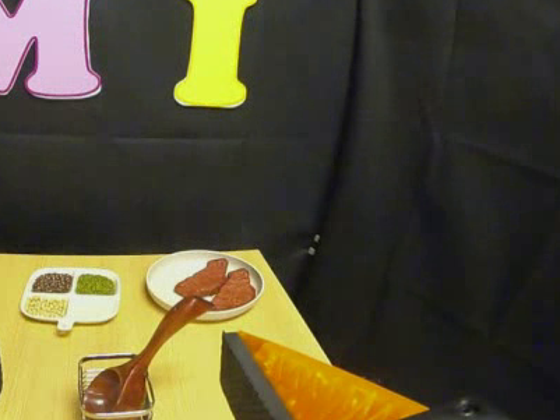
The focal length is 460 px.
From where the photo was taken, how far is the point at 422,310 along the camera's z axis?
0.934 meters

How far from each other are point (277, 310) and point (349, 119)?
0.537 m

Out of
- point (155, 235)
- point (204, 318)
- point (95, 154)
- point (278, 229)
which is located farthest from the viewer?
point (278, 229)

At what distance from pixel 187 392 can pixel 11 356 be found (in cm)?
24.5

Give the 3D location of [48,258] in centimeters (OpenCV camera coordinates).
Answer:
(-41.7, 11.4, 74.9)

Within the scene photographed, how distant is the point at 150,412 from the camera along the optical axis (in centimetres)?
40.4

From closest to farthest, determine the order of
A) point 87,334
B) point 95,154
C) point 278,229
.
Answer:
point 87,334, point 95,154, point 278,229

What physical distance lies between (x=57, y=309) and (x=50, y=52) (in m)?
0.536

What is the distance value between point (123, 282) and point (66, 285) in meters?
0.100

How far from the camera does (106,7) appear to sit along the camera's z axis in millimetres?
715

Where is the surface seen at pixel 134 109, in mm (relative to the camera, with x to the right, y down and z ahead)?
(-283, -225, 833)

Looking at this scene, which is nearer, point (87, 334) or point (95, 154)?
point (87, 334)

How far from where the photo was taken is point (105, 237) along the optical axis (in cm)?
93.4

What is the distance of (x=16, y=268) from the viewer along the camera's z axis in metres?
0.696

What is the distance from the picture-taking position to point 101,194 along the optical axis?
88.4 cm

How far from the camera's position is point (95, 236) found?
3.029 feet

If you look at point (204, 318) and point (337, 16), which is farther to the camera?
point (337, 16)

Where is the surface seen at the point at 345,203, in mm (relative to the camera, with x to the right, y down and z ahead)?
(161, -15, 1085)

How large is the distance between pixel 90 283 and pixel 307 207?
58.7 cm

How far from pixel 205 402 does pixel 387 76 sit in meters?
0.794

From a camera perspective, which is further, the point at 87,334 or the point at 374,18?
the point at 374,18

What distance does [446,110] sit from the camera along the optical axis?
2.776 feet

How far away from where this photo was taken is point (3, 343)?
1.721ft
